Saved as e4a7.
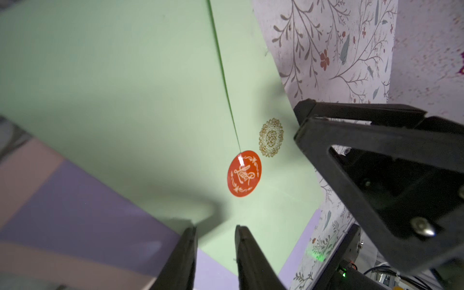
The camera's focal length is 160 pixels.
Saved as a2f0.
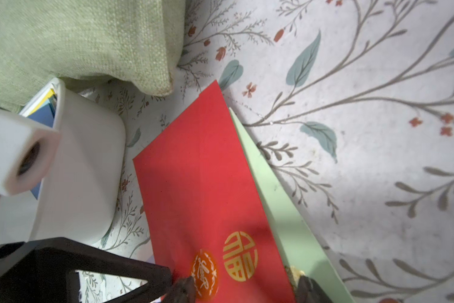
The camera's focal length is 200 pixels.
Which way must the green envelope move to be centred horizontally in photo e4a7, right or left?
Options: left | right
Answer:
right
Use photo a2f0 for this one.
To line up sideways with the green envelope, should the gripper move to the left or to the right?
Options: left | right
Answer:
right
